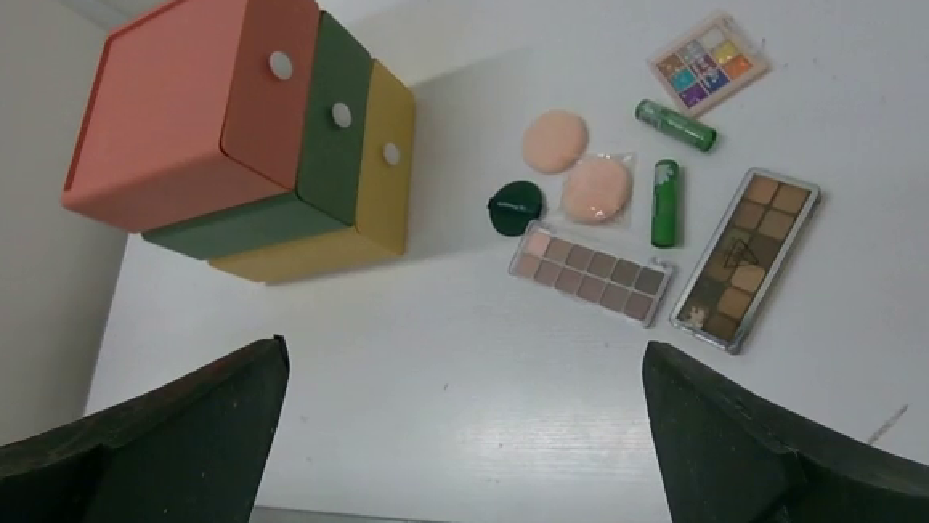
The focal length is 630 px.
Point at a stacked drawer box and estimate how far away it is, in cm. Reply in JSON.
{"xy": [231, 105], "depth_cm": 44.3}
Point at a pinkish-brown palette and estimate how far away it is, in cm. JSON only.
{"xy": [589, 273], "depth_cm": 50.2}
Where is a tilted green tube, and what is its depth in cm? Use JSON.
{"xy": [674, 125], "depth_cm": 49.3}
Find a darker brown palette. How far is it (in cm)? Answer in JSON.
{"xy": [746, 259], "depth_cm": 44.3}
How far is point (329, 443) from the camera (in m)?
0.585
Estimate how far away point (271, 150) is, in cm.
46.9
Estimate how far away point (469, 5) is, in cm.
67.4
